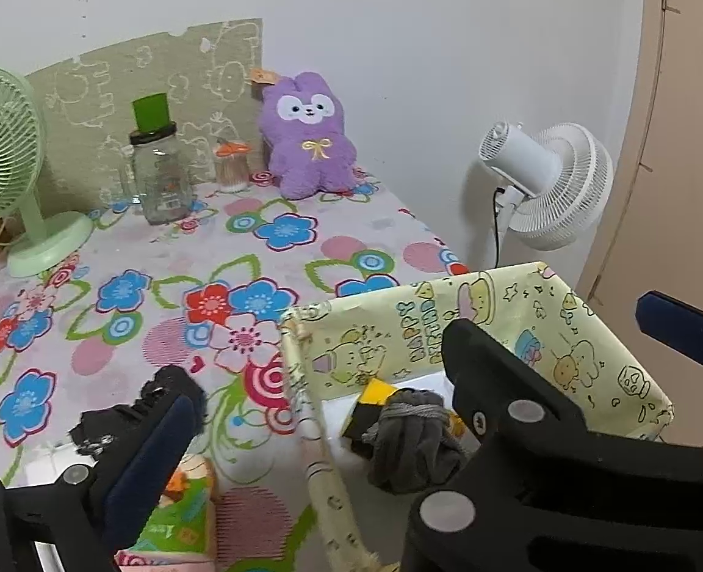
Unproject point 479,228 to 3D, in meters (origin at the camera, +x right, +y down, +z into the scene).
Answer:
(0.337, -0.150, 0.944)

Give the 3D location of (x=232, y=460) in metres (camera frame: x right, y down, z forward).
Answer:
(-0.084, 0.123, 0.235)

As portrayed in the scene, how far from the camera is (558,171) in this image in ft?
2.101

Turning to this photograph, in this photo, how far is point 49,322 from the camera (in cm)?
33.5

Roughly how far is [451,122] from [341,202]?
0.372 metres

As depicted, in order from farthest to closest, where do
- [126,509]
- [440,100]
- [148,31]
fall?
[440,100] > [148,31] > [126,509]

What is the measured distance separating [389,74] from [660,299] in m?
0.653

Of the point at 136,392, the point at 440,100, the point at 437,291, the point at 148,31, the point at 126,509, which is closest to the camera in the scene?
the point at 126,509

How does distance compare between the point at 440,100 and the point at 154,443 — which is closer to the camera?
the point at 154,443

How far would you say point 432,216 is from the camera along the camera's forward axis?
2.827 ft

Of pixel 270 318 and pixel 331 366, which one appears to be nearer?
pixel 331 366

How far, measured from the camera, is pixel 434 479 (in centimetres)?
17.1

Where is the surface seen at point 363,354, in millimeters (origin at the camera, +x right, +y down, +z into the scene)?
(8, 44, 242)

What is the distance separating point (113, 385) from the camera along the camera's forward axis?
0.911ft

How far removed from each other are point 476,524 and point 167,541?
21.1 centimetres

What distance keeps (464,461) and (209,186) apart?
588 millimetres

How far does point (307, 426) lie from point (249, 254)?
31.5 cm

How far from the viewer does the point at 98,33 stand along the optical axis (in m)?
0.397

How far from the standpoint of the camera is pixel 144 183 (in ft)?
1.493

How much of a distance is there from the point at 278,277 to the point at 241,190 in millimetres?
257

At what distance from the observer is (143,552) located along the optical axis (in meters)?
0.157

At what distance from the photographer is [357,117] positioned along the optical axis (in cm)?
65.9
